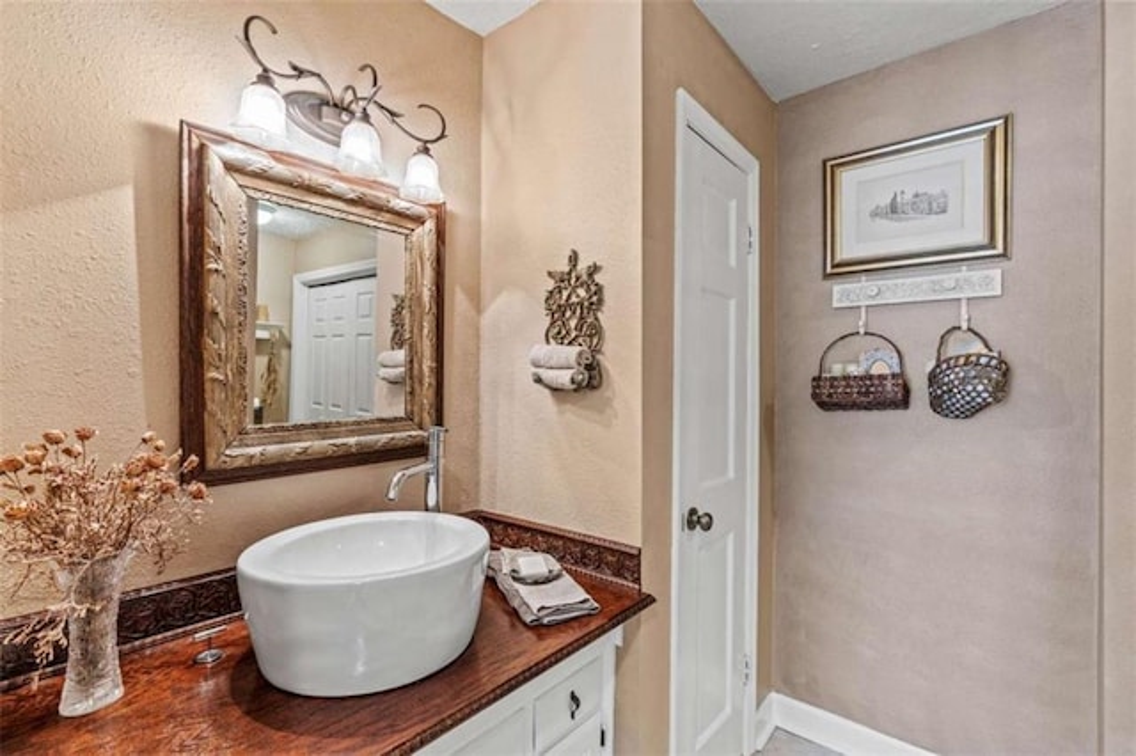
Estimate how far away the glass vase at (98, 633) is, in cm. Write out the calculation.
Opposite edges: (95, 561), (96, 711)
Physical size ≈ 24.2 cm
Size in pixels = √((96 − 95)² + (711 − 561)²) = 150 px
Focal length ≈ 530 px
Depth = focal length × physical size / size in pixels = 530 × 24.2 / 150 = 85.5 cm
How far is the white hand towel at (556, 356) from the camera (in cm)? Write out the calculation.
Opposite edges: (529, 355), (591, 357)
Physical size ≈ 16.2 cm
Size in pixels = √((591 − 529)² + (357 − 355)²) = 62 px
Depth = focal length × physical size / size in pixels = 530 × 16.2 / 62 = 138.5 cm
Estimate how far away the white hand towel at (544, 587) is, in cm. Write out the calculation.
Opposite edges: (490, 552), (600, 609)
Physical size ≈ 28.1 cm
Size in pixels = √((600 − 490)² + (609 − 552)²) = 124 px
Depth = focal length × physical size / size in pixels = 530 × 28.1 / 124 = 120.1 cm
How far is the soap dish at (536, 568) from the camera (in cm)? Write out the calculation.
Opposite edges: (508, 569), (564, 571)
Physical size ≈ 13.4 cm
Size in pixels = √((564 − 508)² + (571 − 569)²) = 56 px
Depth = focal length × physical size / size in pixels = 530 × 13.4 / 56 = 126.8 cm
